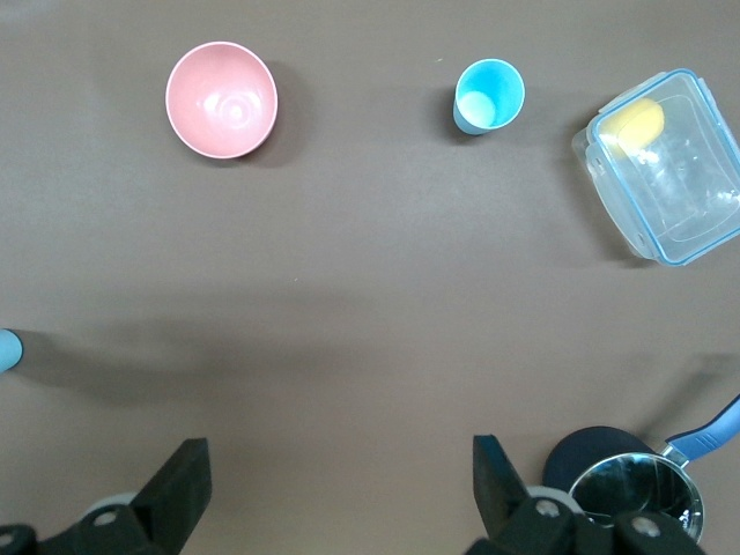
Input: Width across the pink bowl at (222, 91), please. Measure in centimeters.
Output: ~13.5 centimeters
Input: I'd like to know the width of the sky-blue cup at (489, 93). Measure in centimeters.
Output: ~8.6 centimeters
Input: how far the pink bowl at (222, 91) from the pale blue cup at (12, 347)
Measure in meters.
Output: ~0.449 meters
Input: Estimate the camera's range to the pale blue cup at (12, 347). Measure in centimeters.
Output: ~60.4 centimeters
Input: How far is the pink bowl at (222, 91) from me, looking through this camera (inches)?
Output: ~22.6 inches
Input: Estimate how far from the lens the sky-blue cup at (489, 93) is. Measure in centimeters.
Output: ~56.6 centimeters
